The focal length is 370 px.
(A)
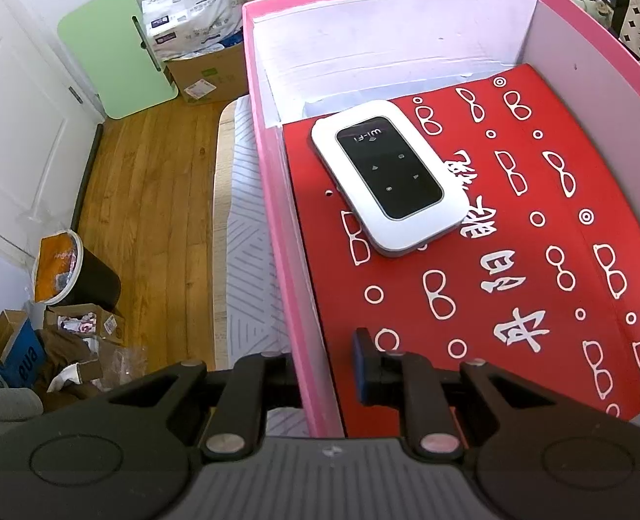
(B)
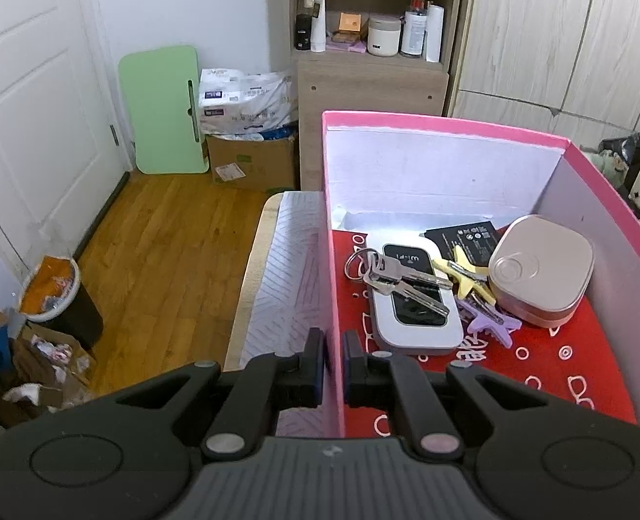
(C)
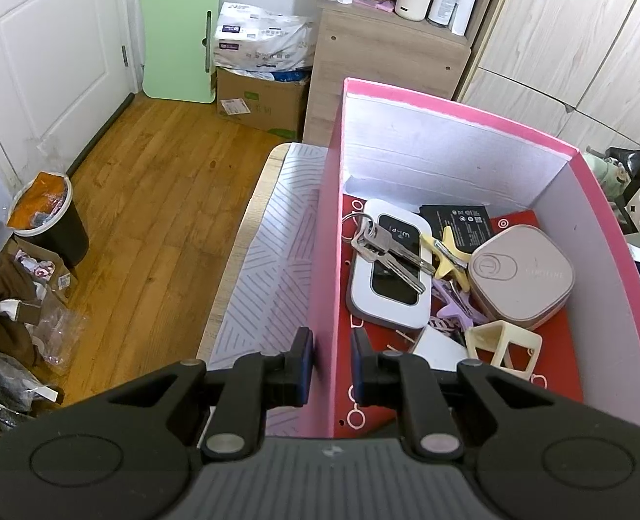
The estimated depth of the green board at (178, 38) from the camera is 1.247 m.
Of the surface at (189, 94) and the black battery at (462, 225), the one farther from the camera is the surface at (189, 94).
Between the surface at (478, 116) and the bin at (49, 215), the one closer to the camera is the surface at (478, 116).
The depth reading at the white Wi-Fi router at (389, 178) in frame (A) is 0.199 m.
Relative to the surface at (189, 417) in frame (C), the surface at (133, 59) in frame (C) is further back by 1.272 m.
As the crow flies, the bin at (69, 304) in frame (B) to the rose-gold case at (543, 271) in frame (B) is 1.040 m.
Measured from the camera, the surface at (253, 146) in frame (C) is 1.374 m away.
